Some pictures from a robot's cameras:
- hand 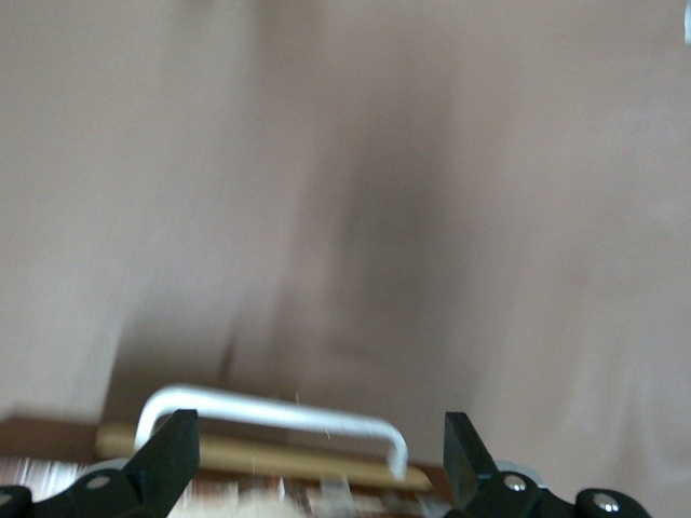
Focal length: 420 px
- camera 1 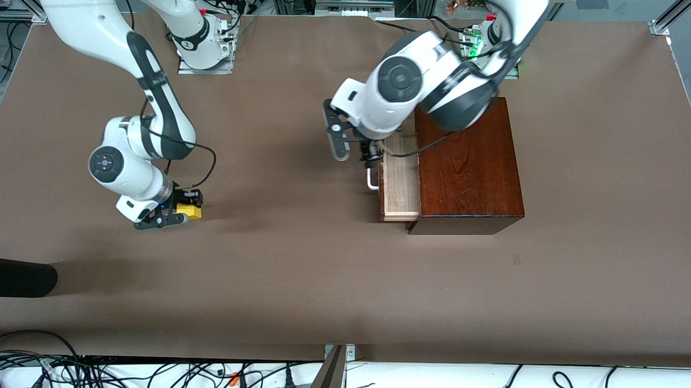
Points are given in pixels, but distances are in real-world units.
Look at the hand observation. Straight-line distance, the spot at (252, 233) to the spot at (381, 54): 227 millimeters.
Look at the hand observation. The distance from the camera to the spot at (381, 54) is 428 millimeters.
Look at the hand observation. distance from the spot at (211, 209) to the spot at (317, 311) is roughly 141 millimeters
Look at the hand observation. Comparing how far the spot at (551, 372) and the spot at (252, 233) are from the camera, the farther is the spot at (551, 372).
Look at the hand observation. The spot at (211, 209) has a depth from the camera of 392 millimeters.
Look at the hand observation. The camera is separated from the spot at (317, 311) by 415 millimeters.
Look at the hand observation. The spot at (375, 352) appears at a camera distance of 429 millimeters.
